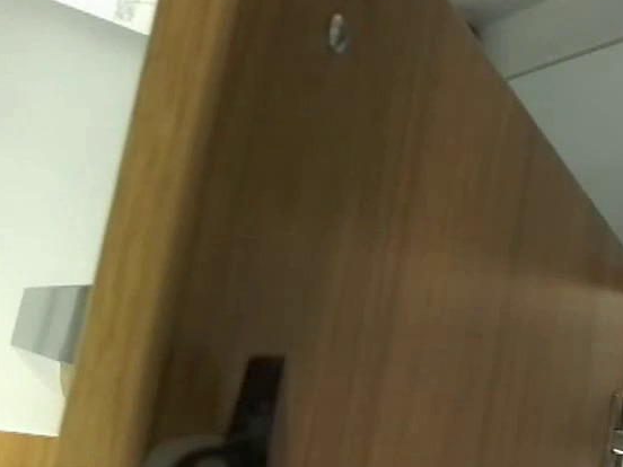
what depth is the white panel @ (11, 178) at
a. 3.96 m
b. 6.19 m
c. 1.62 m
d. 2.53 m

c.

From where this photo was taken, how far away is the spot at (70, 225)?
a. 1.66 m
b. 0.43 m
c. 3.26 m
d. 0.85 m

a.

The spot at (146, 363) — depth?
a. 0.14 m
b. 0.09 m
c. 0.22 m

a.

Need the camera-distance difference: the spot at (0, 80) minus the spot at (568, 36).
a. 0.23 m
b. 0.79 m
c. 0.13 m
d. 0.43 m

d.

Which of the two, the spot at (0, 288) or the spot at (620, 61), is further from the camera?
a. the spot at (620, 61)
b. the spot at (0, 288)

b.

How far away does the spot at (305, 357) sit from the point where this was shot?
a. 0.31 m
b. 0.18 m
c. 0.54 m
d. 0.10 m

b.

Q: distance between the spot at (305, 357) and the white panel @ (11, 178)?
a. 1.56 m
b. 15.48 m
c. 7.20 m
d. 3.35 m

a.

